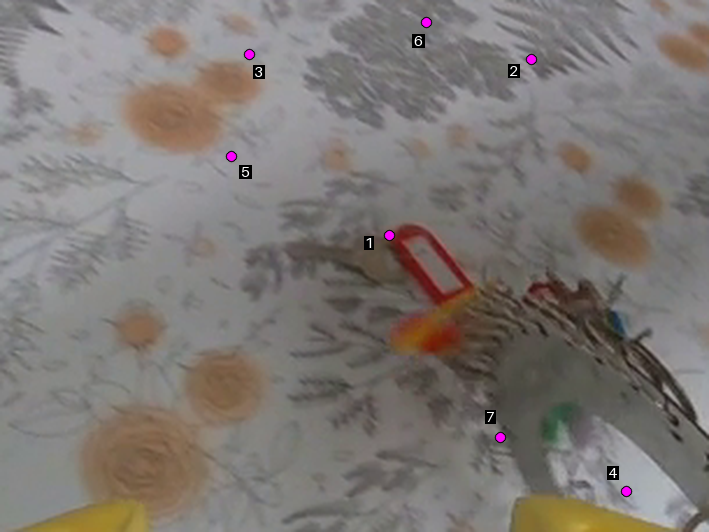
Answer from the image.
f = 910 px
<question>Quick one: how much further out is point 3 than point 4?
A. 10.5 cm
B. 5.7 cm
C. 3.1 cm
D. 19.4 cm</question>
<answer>A</answer>
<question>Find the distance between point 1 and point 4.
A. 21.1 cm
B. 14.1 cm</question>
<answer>B</answer>
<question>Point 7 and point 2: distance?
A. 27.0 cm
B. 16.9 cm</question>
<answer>A</answer>
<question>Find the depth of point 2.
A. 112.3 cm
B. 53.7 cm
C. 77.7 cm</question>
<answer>B</answer>
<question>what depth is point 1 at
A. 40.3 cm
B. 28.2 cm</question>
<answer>A</answer>
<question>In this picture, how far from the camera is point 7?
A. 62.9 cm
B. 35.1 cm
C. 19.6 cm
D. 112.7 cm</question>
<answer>B</answer>
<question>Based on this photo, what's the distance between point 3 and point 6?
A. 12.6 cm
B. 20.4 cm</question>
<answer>A</answer>
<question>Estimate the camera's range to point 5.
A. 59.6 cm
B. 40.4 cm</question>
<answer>B</answer>
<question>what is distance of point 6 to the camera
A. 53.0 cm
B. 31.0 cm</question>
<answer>A</answer>
